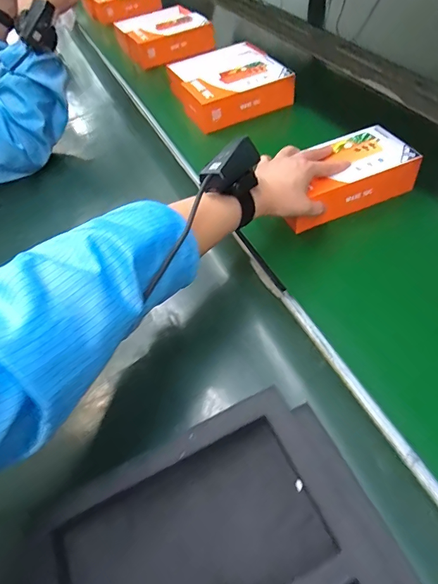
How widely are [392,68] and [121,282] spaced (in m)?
0.792

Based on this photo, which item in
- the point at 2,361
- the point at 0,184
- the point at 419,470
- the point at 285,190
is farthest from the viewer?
the point at 0,184

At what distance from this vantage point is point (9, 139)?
618 millimetres

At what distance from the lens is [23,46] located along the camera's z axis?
0.618m

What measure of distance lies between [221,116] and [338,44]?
421 mm

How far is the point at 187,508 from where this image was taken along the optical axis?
0.301 meters

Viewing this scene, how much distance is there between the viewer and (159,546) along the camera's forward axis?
0.944ft

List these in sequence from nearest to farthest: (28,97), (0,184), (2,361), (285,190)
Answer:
(2,361), (285,190), (28,97), (0,184)

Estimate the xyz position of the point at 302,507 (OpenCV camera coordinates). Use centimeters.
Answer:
(6.2, 15.9, 28.7)

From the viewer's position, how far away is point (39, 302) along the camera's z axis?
258mm

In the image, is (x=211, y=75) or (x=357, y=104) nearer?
(x=211, y=75)

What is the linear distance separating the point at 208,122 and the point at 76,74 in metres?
0.509

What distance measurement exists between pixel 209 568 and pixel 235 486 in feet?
0.182

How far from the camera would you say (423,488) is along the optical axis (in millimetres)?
323

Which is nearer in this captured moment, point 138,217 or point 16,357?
point 16,357

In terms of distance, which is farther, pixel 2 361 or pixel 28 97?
pixel 28 97

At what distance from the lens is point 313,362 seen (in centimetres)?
40.0

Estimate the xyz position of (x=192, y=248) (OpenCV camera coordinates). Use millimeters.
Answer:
(-26, -41, 373)

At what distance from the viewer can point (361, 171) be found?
0.521m

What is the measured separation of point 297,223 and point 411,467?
0.309 meters

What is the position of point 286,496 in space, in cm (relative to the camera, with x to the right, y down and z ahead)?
(5.1, 15.4, 29.3)

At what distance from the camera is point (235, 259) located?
496 millimetres

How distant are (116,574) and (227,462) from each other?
110mm
